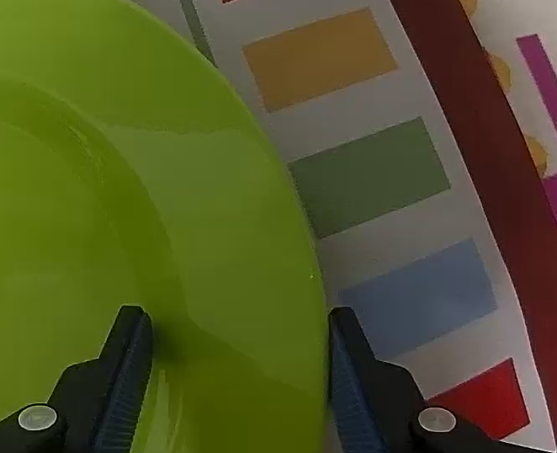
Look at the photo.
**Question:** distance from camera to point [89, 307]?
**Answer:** 12.6 centimetres

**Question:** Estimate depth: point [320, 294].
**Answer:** 11.5 centimetres

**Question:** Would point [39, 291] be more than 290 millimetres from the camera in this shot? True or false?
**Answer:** false

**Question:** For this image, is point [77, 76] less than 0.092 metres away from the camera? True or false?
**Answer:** false

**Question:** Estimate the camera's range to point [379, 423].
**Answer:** 8.2 centimetres

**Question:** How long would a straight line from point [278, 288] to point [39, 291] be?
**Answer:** 6.4 centimetres

